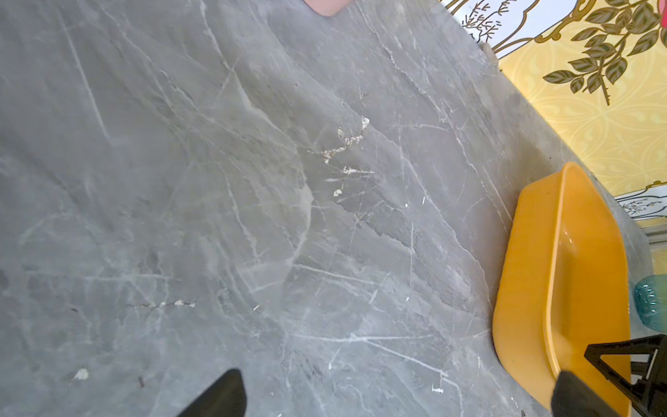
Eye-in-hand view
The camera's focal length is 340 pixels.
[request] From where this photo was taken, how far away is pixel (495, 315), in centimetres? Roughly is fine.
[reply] 30 centimetres
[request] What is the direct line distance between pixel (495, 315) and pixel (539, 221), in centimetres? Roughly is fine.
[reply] 10 centimetres
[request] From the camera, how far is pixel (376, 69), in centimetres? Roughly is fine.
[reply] 31 centimetres
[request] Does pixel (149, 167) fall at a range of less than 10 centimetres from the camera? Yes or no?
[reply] no
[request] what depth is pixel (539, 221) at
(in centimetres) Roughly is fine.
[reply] 32 centimetres
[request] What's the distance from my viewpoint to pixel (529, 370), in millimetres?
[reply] 273 millimetres
